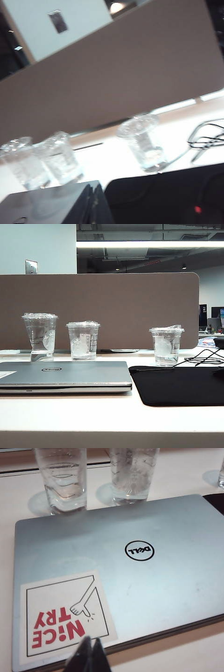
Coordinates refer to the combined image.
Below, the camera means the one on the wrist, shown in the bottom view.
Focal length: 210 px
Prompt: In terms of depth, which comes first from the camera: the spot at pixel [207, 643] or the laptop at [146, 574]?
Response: the spot at pixel [207, 643]

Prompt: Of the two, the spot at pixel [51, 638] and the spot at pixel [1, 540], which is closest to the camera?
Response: the spot at pixel [51, 638]

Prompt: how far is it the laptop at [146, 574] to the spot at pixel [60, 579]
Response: 0.104 metres

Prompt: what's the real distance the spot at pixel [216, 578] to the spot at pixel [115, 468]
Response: 0.224 metres

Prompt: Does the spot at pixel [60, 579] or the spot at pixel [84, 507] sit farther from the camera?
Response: the spot at pixel [84, 507]

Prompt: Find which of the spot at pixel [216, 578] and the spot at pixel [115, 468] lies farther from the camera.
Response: the spot at pixel [115, 468]

